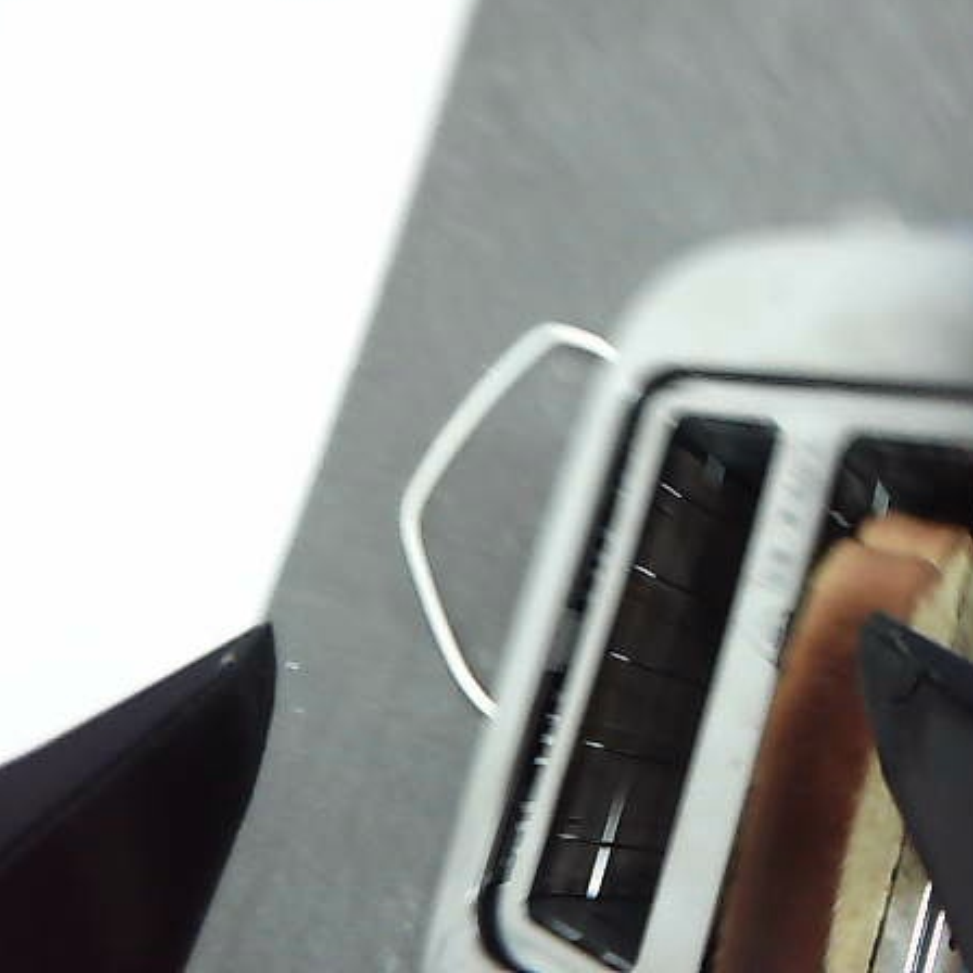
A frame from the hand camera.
### Name the horizontal direction in the image that the bread located at (819, 843) should be moved to align with the gripper.
Left.

### In the photo, compared with the bread located at (819, 843), is the toaster located at (804, 385) down or up?
Up.

### Is the toaster located at (804, 385) currently positioned right of the claw? Yes or no?
Yes.

